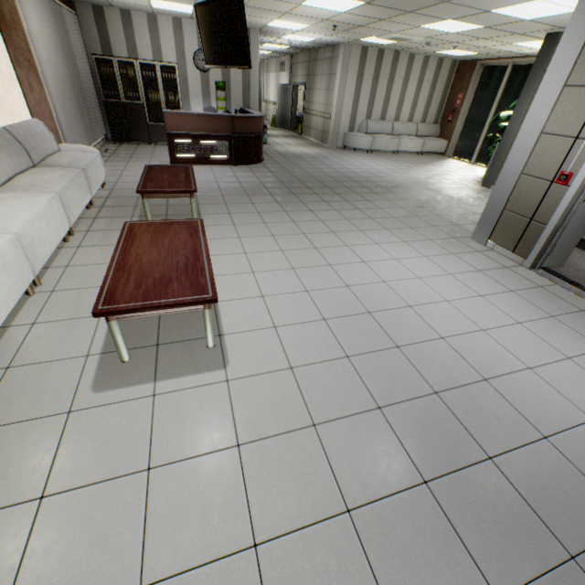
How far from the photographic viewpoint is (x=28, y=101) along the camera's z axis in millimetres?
4867

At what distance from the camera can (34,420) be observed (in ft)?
5.98

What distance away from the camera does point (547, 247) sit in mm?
3971

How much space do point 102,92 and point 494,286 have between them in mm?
10920

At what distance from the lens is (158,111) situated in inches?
374

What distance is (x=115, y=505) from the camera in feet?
4.90

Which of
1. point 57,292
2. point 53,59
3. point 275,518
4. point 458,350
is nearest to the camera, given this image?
point 275,518

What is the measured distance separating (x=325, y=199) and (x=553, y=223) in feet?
12.1

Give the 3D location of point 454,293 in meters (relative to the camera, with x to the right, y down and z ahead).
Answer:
(1.90, 0.02, 3.43)

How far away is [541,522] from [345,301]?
208cm

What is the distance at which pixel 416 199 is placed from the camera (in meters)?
6.64

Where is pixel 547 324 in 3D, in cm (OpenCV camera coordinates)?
(269, 33, 308)

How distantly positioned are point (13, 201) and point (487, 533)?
474cm

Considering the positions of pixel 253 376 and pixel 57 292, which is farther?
pixel 57 292

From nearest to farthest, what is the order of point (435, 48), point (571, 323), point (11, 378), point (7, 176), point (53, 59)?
point (11, 378)
point (571, 323)
point (7, 176)
point (53, 59)
point (435, 48)

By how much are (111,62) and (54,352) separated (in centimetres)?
1010

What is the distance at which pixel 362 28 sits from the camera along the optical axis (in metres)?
7.66

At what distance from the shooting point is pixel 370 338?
2680 millimetres

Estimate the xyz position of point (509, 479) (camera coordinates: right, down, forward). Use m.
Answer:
(1.30, 1.12, 1.75)

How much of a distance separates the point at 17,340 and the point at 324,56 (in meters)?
13.7

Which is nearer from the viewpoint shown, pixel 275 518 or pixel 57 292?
pixel 275 518

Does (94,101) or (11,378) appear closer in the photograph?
(11,378)

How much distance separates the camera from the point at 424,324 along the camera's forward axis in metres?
2.91
